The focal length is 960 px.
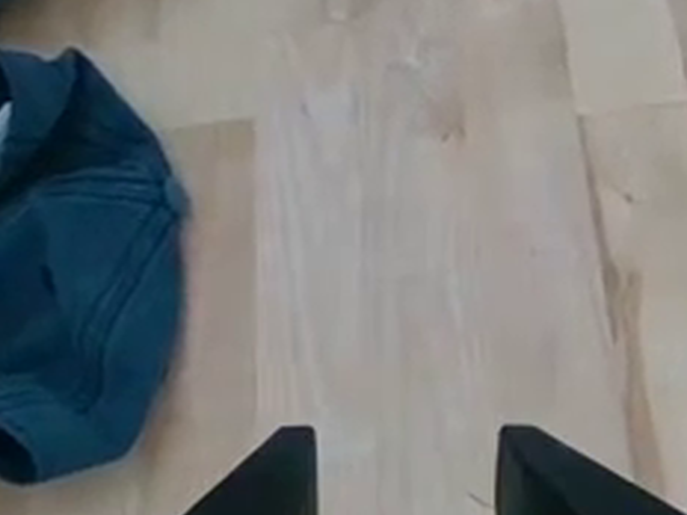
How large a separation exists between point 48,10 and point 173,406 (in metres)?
0.226

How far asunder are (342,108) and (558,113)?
9.5 cm

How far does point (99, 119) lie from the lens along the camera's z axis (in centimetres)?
42.4

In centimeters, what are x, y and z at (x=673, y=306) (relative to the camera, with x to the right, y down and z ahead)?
(12.7, 1.9, 37.1)

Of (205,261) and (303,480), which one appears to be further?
(205,261)

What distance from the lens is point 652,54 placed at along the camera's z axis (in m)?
0.420

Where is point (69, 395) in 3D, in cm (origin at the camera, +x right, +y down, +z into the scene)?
(-10.3, 5.2, 35.6)

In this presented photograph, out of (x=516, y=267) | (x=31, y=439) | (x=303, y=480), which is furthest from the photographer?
(x=516, y=267)

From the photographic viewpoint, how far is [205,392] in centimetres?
38.7

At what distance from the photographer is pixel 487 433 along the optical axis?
36.2 centimetres

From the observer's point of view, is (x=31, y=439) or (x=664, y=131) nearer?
(x=31, y=439)

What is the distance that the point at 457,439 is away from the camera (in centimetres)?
36.3

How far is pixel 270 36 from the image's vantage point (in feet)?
1.501

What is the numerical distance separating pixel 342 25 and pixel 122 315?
0.576 feet

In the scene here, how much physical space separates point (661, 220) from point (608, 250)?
0.025 metres

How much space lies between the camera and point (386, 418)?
37.0cm

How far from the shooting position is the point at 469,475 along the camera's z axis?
357 mm

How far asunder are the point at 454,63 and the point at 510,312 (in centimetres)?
12.2

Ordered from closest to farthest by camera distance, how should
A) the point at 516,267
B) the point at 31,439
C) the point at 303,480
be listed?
the point at 303,480 < the point at 31,439 < the point at 516,267

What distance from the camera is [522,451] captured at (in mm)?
98

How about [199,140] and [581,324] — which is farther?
[199,140]

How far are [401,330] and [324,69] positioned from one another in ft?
0.439

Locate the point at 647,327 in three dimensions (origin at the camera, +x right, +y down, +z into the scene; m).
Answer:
(0.116, 0.027, 0.370)
